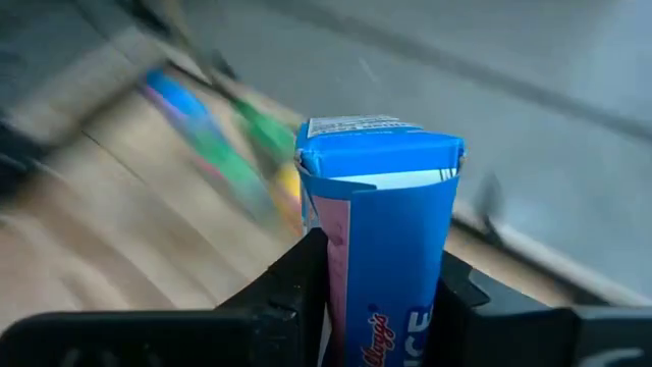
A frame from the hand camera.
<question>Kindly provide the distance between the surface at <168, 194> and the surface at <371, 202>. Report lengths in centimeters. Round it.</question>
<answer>51 centimeters.</answer>
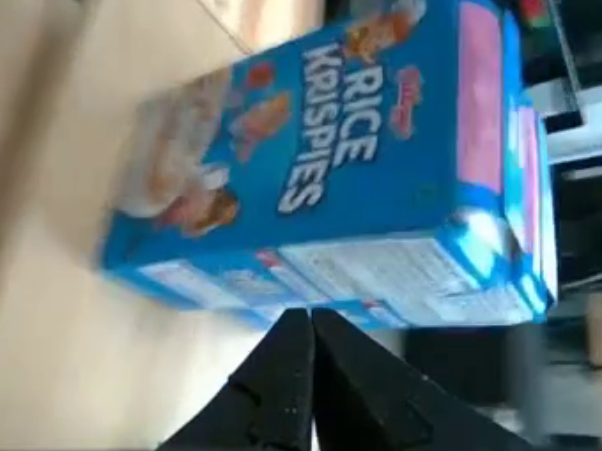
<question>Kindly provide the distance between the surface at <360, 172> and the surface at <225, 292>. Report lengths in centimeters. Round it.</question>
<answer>7 centimeters.</answer>
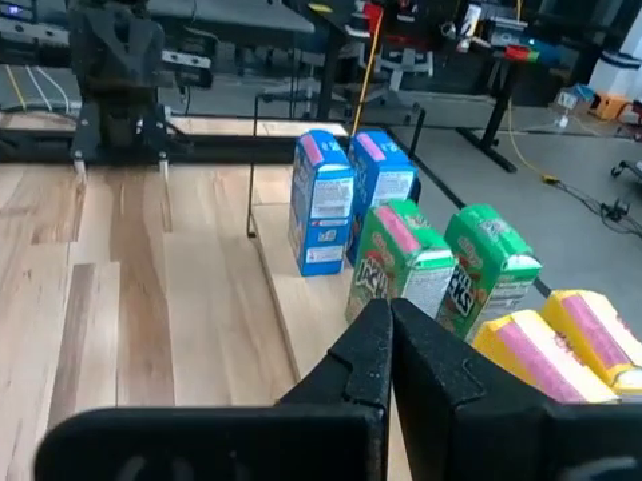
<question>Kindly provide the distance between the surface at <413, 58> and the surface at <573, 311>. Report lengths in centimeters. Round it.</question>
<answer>371 centimeters.</answer>
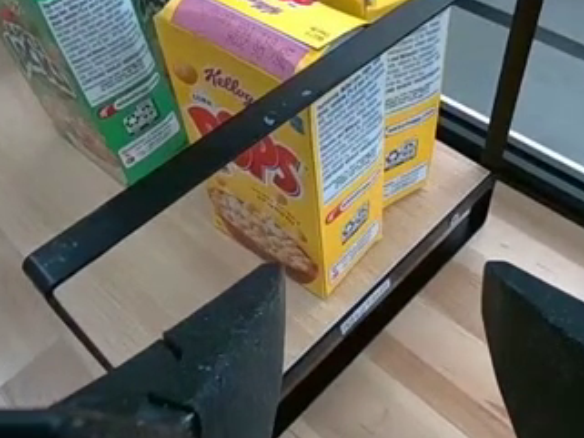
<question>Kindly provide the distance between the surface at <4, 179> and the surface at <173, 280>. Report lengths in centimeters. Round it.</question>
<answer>13 centimeters.</answer>
